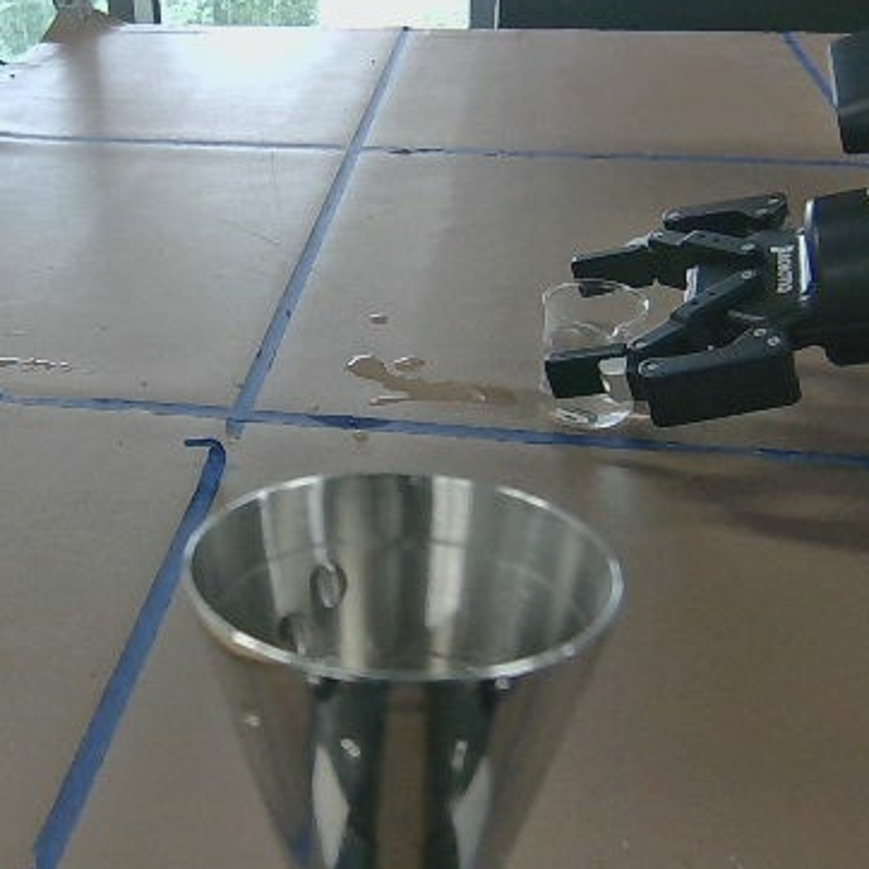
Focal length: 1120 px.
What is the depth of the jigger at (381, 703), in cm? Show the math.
Physical size ≈ 6.0 cm
Edges: (229, 703), (574, 703)
Size in the image = 574 - 229 = 345 px
Distance = focal length × physical size / size in the image = 1120 × 6.0 / 345 = 19.5 cm
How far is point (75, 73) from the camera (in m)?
1.124
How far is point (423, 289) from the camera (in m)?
0.683
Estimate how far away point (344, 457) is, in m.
0.532
